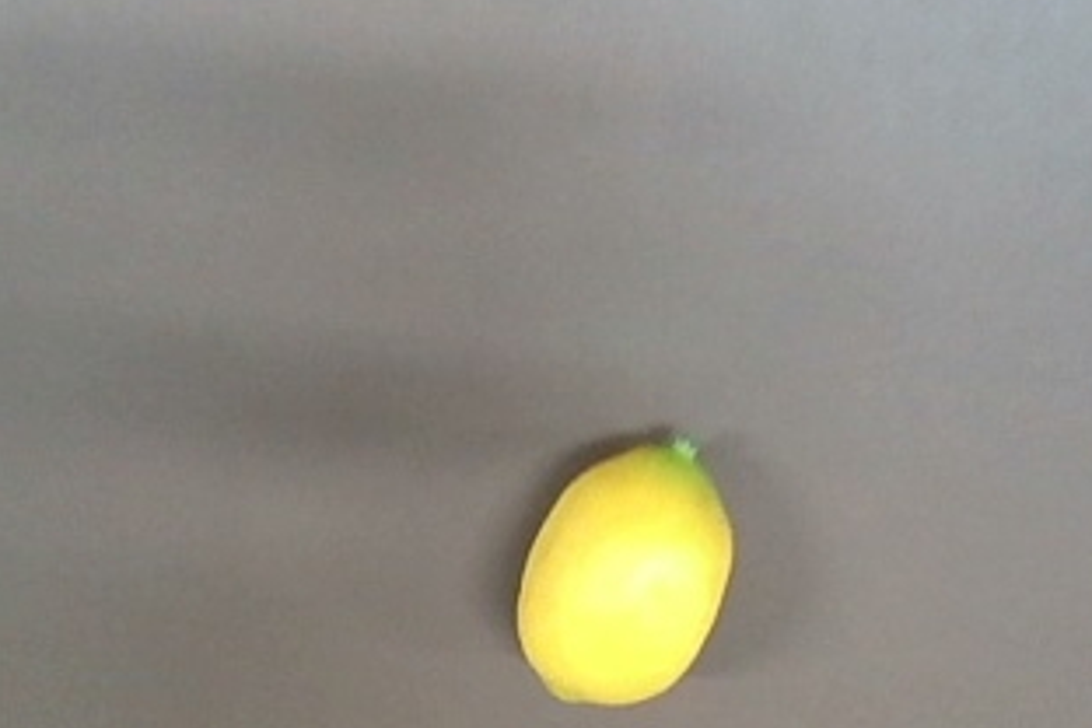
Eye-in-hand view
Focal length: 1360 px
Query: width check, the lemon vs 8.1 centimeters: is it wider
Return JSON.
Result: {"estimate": false}
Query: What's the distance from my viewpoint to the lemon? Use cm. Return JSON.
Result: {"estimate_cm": 39.7}
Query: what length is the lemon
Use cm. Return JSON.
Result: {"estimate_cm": 9.2}
